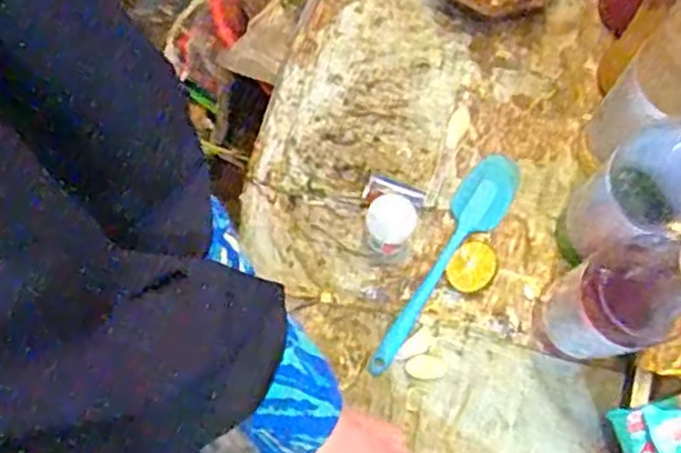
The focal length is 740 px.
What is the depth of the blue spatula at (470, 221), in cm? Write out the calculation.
Edges: (509, 160), (368, 371)
Actual span: about 19.6 cm
Span in pixels = sqrt((509 - 368)^2 + (371 - 160)^2) = 254 px
Distance from the camera = focal length * actual span / span in pixels = 740 * 19.6 / 254 = 57.1 cm
